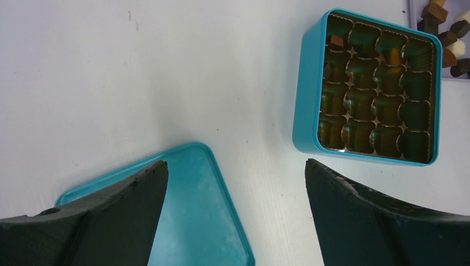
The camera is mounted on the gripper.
Which way, left or right, should the tray at (199,235) be dragged across the image to reach the chocolate at (433,11)? Format: JSON -> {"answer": "right"}
Suppose the gripper extends 50 centimeters forward. Do the fingertips end up beyond the point level with the chocolate at (433,11)? Format: JSON -> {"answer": true}
Assuming the tray at (199,235) stays put, should the chocolate at (433,11) be carried down or up in the picture to reach it? Format: JSON -> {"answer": "down"}
